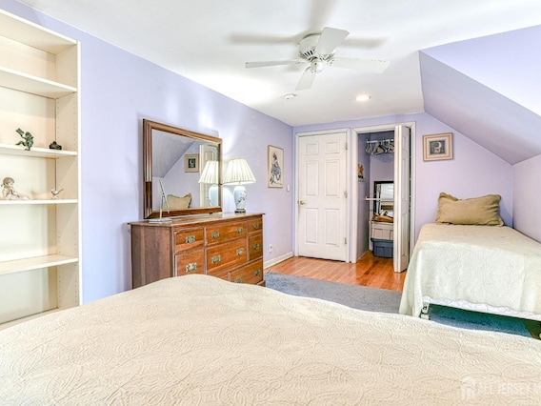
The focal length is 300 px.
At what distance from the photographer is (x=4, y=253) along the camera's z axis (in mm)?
1743

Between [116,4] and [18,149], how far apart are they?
1.07m

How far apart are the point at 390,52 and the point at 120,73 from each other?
2.24 metres

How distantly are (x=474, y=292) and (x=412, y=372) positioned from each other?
211 cm

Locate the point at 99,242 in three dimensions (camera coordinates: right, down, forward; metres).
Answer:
(-1.30, 0.30, 2.25)

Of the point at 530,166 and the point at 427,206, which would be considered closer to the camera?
the point at 530,166

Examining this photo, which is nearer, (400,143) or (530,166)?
(530,166)

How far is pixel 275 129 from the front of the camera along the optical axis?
4.79 meters

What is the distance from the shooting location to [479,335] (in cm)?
92

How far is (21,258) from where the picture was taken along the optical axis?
1.80 m

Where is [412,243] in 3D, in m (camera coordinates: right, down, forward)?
(2.10, 0.60, 4.58)

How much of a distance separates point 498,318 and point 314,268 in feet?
7.34

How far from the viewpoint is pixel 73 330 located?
920 mm

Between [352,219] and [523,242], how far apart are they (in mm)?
2424

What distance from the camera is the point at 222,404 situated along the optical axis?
600 mm

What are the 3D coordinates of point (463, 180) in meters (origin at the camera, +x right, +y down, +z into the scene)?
(2.64, -0.31, 4.28)

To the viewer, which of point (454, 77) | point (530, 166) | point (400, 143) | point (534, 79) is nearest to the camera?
point (534, 79)

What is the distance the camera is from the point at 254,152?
425cm

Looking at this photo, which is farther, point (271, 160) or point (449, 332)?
point (271, 160)

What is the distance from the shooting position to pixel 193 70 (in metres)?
2.88

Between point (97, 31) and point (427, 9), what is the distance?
2268 millimetres

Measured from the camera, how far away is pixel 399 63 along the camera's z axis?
278 cm

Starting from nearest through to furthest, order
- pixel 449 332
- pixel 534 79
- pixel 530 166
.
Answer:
pixel 449 332
pixel 534 79
pixel 530 166
